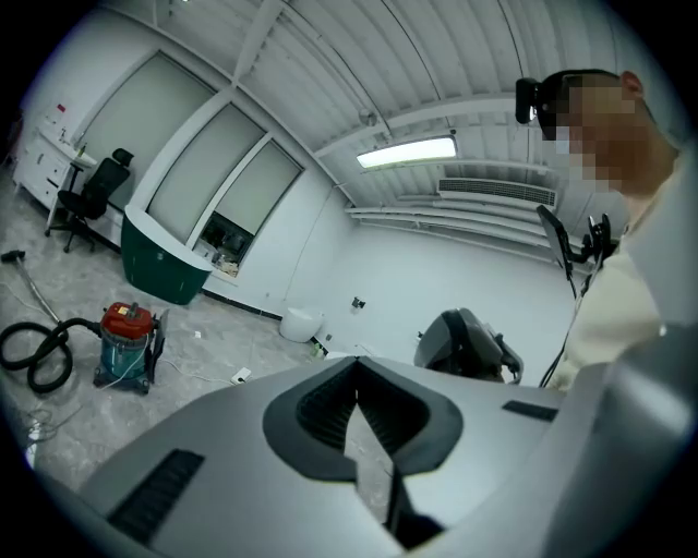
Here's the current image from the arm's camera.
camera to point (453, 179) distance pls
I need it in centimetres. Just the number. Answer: 151.1
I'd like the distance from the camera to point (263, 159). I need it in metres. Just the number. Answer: 2.079
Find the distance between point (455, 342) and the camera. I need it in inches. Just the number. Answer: 4.0
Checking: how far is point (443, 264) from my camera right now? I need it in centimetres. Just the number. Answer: 209.1
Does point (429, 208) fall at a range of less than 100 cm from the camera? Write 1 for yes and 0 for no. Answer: 0
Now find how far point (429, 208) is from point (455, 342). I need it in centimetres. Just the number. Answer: 233.2
